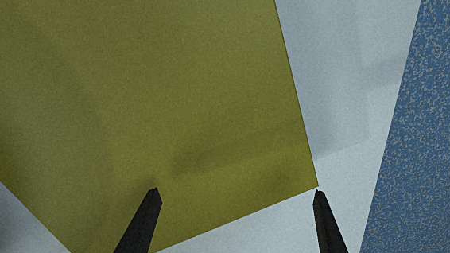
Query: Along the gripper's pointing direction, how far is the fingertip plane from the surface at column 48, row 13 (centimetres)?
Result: Something like 2.1 cm.
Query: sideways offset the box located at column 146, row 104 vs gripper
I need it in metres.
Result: That's 0.037 m left.
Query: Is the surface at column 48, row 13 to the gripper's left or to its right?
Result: Left for the surface at column 48, row 13.
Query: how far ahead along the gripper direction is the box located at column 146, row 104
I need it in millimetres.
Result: 19 mm in the pointing direction.
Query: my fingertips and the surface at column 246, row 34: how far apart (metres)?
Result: The surface at column 246, row 34 is 0.069 m away.
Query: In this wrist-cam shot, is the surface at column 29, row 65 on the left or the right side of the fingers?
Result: Should be left.
